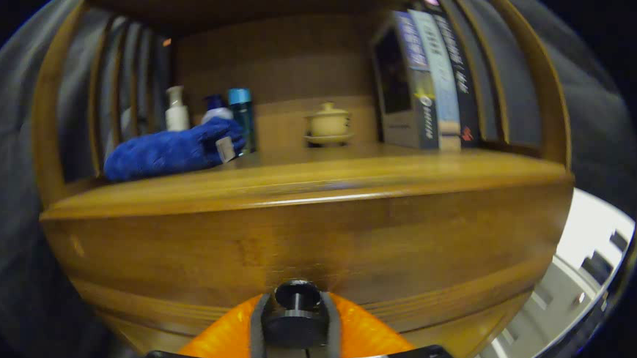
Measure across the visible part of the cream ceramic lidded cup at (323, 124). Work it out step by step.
Real span ≈ 7.2 cm
Opposite edges: (307, 126), (349, 122)
Span in the image = √((349 − 307)² + (126 − 122)²) = 42 px
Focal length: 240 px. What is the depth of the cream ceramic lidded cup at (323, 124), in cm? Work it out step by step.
Distance = focal length × real span ÷ span in the image = 240 × 7.2 ÷ 42 = 41.1 cm
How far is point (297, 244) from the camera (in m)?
0.132
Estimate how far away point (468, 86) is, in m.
0.228
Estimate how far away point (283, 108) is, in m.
0.454
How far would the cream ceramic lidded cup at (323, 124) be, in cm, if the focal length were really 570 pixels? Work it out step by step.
Distance = focal length × real span ÷ span in the image = 570 × 7.2 ÷ 42 = 97.7 cm
